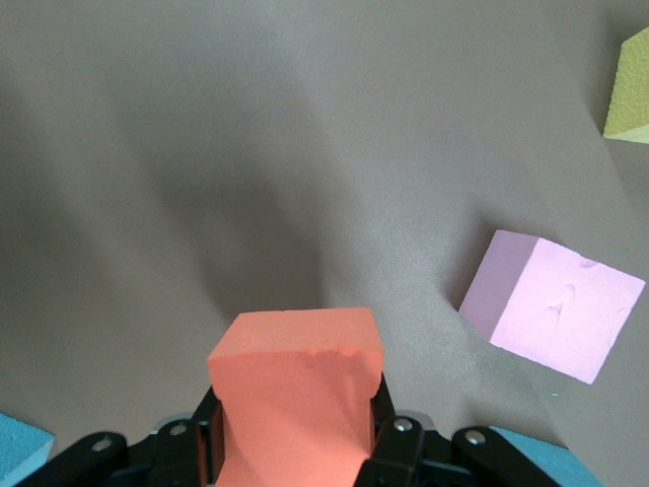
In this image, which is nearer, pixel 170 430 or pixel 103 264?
pixel 170 430

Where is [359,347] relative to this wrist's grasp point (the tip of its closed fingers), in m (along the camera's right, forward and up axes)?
(0.022, -0.031, 0.025)

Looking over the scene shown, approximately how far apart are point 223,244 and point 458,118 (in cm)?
17.5

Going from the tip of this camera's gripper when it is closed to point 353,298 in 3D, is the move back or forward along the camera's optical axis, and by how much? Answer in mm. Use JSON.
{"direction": "forward", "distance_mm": 101}

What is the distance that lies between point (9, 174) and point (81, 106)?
0.228 ft

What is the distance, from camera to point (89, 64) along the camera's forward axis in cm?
25.9

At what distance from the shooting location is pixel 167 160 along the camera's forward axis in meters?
0.26

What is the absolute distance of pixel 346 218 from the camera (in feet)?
0.85

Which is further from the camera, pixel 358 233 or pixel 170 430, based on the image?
pixel 358 233

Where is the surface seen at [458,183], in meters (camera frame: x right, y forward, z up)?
(0.086, 0.256, 0.041)

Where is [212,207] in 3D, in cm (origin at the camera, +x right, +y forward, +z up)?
(-7.7, 26.3, 2.5)

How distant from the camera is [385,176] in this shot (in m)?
0.26

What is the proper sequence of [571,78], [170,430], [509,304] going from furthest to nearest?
[571,78], [509,304], [170,430]

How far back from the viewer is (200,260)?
266 mm

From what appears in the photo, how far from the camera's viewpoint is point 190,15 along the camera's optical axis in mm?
254

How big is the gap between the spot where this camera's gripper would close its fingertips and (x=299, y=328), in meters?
0.03

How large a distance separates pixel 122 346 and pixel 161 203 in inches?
4.12

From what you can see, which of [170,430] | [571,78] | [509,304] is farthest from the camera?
[571,78]

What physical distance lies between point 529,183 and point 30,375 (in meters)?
0.37

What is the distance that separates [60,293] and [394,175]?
24.5 centimetres

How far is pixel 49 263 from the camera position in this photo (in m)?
0.27

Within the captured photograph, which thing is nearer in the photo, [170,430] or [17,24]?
[170,430]

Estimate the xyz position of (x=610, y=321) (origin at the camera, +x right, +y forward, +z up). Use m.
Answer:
(0.150, 0.205, -0.040)

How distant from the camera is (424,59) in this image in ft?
0.82

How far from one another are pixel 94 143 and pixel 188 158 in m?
0.07

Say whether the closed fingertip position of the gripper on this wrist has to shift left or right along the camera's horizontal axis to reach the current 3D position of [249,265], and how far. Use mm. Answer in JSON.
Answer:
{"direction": "left", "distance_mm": 41}

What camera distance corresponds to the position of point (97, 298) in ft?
0.89
